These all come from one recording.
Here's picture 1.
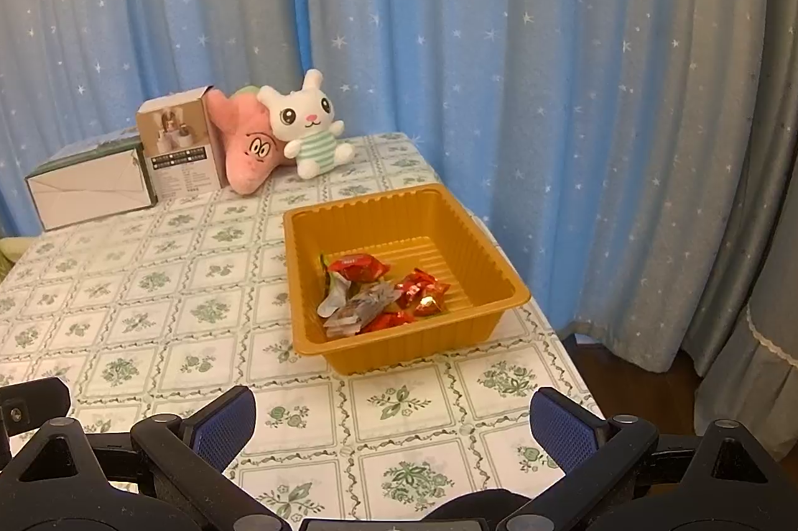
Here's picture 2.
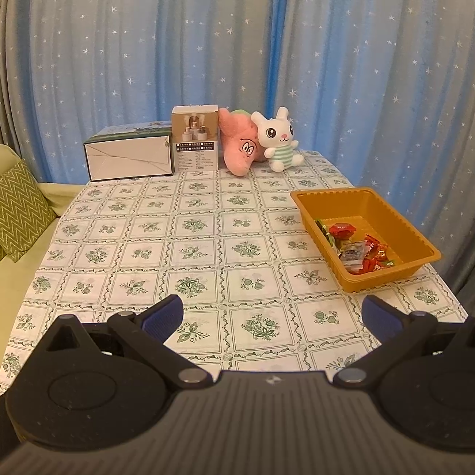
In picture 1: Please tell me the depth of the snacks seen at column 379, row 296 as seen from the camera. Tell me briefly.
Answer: Its depth is about 47.7 cm.
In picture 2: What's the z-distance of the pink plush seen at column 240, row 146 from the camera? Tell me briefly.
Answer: Depth: 77.8 cm.
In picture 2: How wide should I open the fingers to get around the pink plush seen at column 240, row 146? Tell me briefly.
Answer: Around 11.2 cm across.
